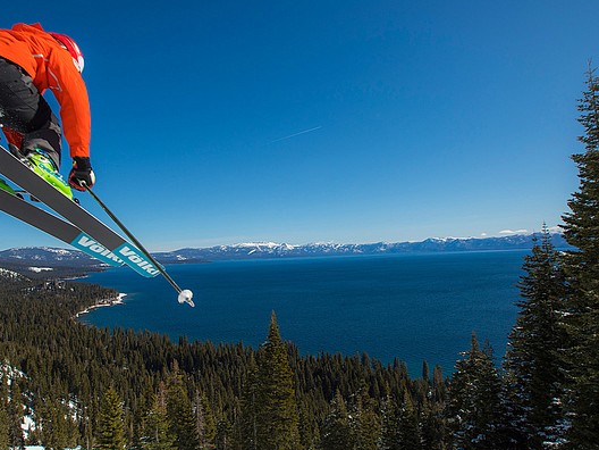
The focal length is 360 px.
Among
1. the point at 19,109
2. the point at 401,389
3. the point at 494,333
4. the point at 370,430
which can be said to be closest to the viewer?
the point at 19,109

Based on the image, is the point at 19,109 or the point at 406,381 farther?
the point at 406,381

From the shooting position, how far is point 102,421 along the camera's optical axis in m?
19.8

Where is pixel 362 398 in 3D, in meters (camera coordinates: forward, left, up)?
(38.14, -5.90, -17.49)

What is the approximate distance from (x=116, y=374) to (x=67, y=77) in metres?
71.5

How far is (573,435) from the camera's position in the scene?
30.7 ft

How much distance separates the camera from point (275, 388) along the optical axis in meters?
20.3

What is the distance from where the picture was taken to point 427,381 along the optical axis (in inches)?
2239

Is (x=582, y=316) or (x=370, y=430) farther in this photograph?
(x=370, y=430)

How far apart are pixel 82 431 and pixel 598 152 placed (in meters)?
62.2

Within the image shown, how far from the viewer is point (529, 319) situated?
13467mm

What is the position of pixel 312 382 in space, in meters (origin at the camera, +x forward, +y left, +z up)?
(57.06, -1.38, -24.21)

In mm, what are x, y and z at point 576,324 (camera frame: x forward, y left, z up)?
(10720, -7168, -2622)

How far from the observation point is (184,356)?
7123cm

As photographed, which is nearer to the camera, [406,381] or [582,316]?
[582,316]

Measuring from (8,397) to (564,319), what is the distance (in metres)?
62.7

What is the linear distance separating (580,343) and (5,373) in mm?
74280

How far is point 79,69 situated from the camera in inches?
103

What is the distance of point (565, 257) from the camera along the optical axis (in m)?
11.5

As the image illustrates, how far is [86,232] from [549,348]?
13872 millimetres

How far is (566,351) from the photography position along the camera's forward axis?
411 inches

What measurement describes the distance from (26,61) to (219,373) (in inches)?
2492

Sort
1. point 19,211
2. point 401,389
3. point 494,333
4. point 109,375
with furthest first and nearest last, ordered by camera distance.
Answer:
1. point 494,333
2. point 109,375
3. point 401,389
4. point 19,211
